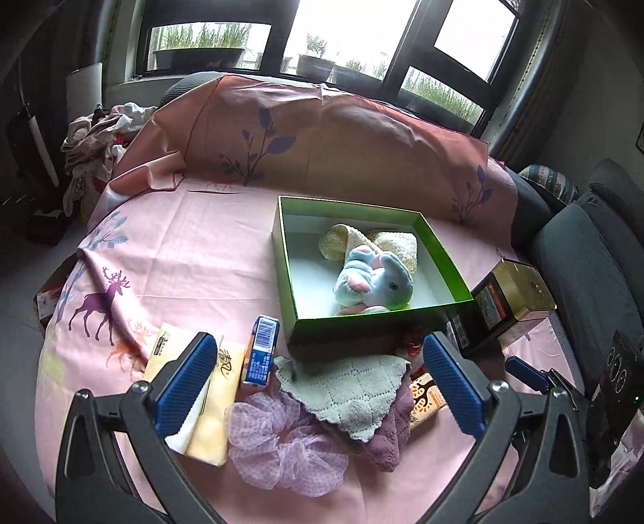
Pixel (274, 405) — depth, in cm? 19.3 cm
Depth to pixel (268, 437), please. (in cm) 15.8 cm
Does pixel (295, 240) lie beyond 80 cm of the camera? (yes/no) no
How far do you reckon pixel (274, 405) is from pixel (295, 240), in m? 0.263 m
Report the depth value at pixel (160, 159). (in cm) 37.1 cm
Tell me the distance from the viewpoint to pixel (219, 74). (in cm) 41.5 cm
